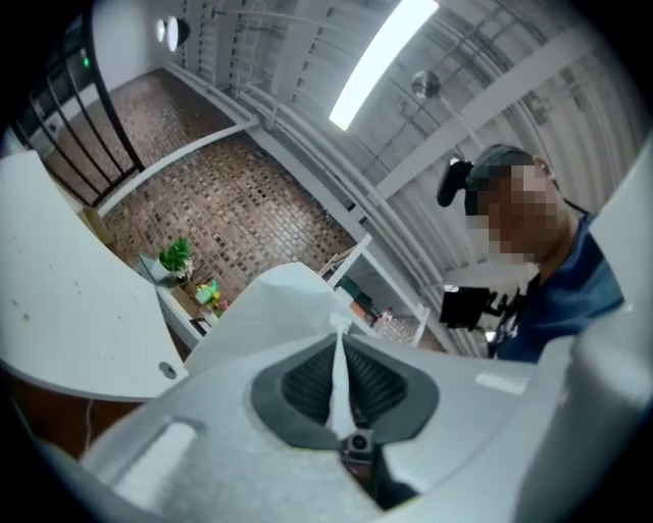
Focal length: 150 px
the point at (209, 159) vs the point at (431, 325) nearer: The point at (209, 159)
the point at (260, 120) distance to camera: 1.67m
depth of the point at (397, 281): 2.05m
the point at (291, 199) z-depth: 1.66m
the point at (275, 240) depth estimate: 1.48m
range to the point at (458, 282): 1.66m
